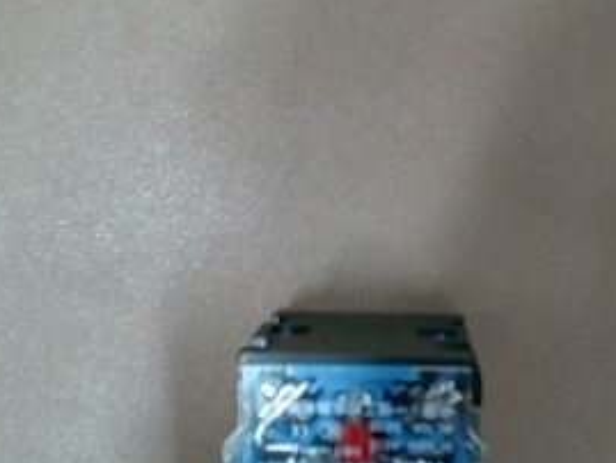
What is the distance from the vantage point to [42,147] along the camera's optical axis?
15.3 centimetres

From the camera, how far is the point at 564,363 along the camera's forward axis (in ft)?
0.484

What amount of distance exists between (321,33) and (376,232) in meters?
0.034

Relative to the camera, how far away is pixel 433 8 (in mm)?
141

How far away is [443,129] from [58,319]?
73 millimetres

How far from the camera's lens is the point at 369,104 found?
0.476ft

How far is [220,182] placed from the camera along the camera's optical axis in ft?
0.494

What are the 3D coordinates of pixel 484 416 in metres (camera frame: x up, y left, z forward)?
(-0.032, -0.031, 0.151)

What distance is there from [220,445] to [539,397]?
56 mm

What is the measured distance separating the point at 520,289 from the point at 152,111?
68mm

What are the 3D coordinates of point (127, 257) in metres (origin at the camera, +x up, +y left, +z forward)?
(-0.005, 0.030, 0.155)

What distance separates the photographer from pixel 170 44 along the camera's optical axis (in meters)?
0.148

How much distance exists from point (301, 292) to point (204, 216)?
2.0 cm

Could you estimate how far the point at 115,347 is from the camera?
6.20 inches

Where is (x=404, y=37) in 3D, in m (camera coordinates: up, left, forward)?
(0.031, -0.016, 0.143)

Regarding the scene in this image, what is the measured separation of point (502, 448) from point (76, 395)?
75 mm

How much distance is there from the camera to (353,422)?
0.421 feet

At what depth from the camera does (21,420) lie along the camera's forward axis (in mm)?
162
